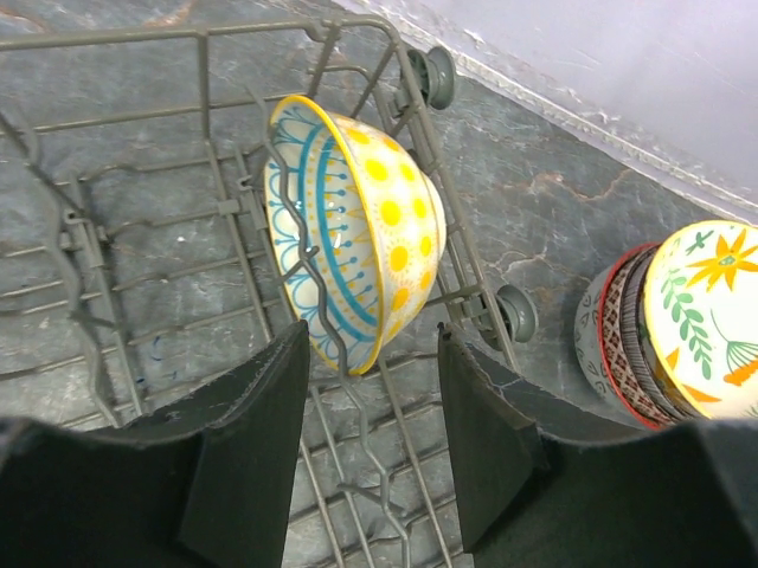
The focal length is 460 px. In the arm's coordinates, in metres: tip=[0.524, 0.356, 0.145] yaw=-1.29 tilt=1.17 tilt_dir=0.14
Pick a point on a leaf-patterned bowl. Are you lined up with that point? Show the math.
Leaf-patterned bowl: pixel (701, 283)
Where the gripper would land if lowered vertically: (329, 356)
Gap right in the picture ≈ 0.234 m
Gap up in the picture ≈ 0.052 m
Picture right, in the arm's axes = (cos(yaw), sin(yaw)) = (cos(-1.29), sin(-1.29)) = (0.277, -0.961)
Picture up, in the arm's axes = (-sin(yaw), cos(yaw)) = (0.961, 0.277)
Move = gap right × picture right + gap up × picture up = 0.234 × (0.277, -0.961) + 0.052 × (0.961, 0.277) = (0.115, -0.210) m
Goal = tip + move = (0.524, 0.356) + (0.115, -0.210) = (0.639, 0.146) m
Length of the move = √(0.115² + (-0.210)²) = 0.239 m
Lined up (within 0.02 m)? 0.239 ≥ 0.02, so no
